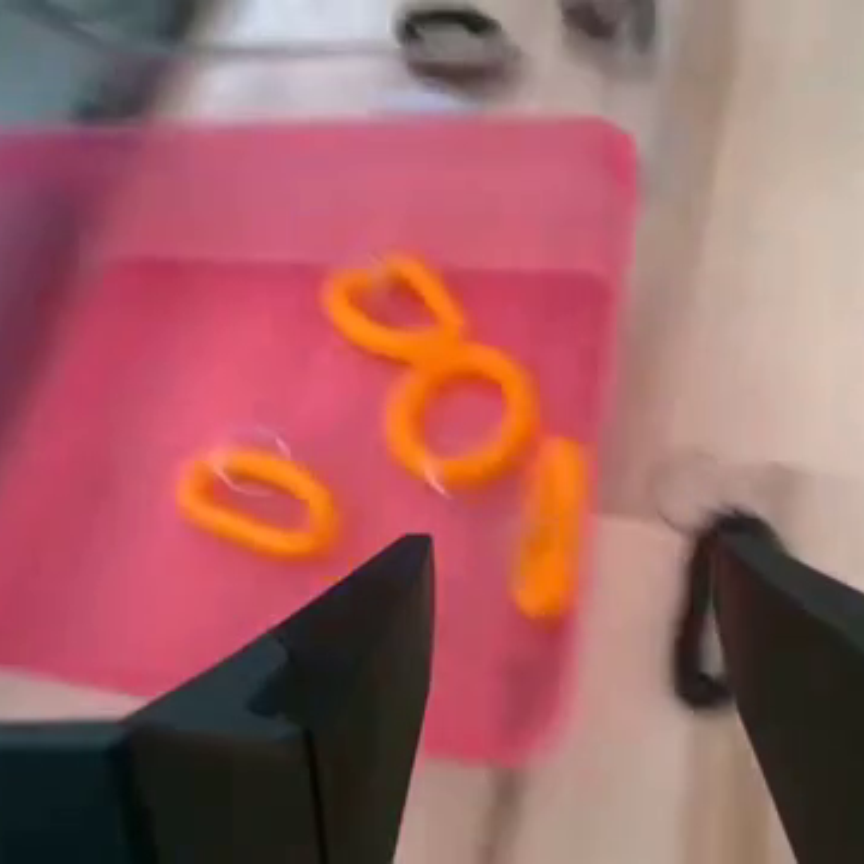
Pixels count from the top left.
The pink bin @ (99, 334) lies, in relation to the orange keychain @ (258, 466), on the left side of it in the image.
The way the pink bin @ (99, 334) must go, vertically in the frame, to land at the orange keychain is down.
